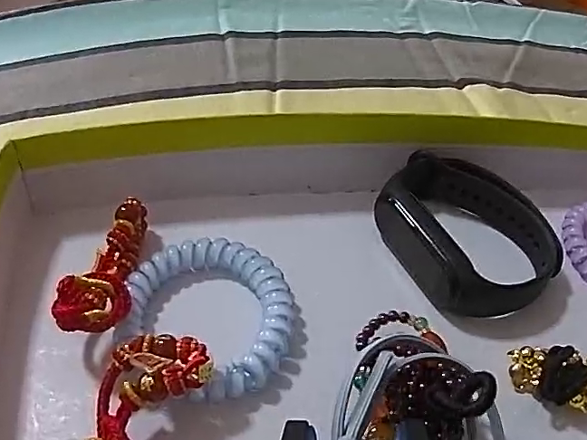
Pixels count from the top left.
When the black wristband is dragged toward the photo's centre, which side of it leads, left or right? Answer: left
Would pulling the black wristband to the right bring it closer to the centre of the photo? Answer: no
